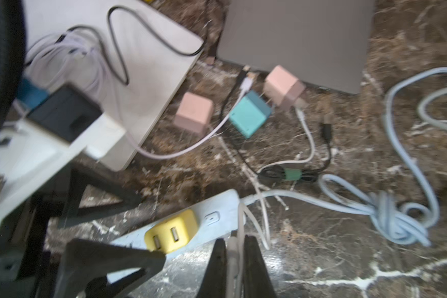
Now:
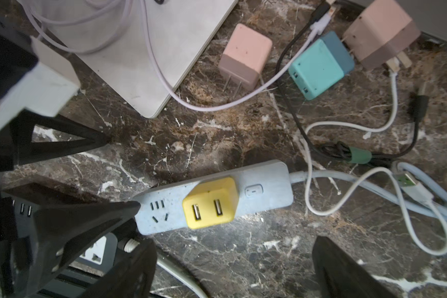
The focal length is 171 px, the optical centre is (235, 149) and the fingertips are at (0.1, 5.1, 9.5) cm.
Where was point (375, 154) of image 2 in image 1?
[304, 170]
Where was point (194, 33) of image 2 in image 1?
[154, 101]
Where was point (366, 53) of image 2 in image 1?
[279, 101]
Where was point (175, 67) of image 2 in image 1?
[140, 127]
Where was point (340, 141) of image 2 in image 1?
[276, 164]
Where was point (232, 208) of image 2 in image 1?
[189, 234]
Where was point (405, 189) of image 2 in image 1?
[331, 194]
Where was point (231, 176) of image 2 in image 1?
[191, 208]
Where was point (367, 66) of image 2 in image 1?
[284, 109]
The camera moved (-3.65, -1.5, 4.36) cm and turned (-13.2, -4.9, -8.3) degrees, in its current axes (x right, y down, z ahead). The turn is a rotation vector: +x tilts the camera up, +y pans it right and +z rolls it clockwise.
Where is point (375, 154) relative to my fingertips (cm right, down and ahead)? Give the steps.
Same point in image 1: (304, 170)
Lens distortion: small
Corrected for the turn = (304, 170) rotated by (13.2, 4.9, 8.3) degrees = (320, 142)
Parallax in x = 320 − 375 = -55 px
Pixels from centre = 320 − 235 = 85 px
Depth = (focal length × move right − pixels from centre × move ahead) / parallax = (171 × (-3.65) − 85 × 4.36) / (-55) = (-624.15 − 370.6) / (-55) = -994.75 / (-55) = 18.1 cm
Right of the camera = (x − centre x) × depth / focal length = (375 − 235) × 18.1 / 171 = 14.8 cm
Down from the camera = (y − centre y) × depth / focal length = (154 − 149) × 18.1 / 171 = 0.5 cm
Offset = (right, down, depth) − fingertips = (14.8, 0.5, 18.1) − (0.1, 5.1, 9.5) = (14.7, -4.6, 8.6) cm
Would the fingertips close on that exact spot? no
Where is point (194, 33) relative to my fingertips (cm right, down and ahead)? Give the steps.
Same point in image 1: (154, 101)
Lens distortion: small
Corrected for the turn = (154, 101) rotated by (13.2, 4.9, 8.3) degrees = (175, 46)
Parallax in x = 175 − 194 = -19 px
Pixels from centre = 175 − 235 = -60 px
Depth = (focal length × move right − pixels from centre × move ahead) / parallax = (171 × (-3.65) − (-60) × 4.36) / (-19) = (-624.15 − (-261.6)) / (-19) = -362.55 / (-19) = 19.1 cm
Right of the camera ≈ -4.6 cm
Down from the camera ≈ -12.0 cm
Offset = (right, down, depth) − fingertips = (-4.6, -12.0, 19.1) − (0.1, 5.1, 9.5) = (-4.7, -17.1, 9.6) cm
Would the fingertips close on that exact spot? no
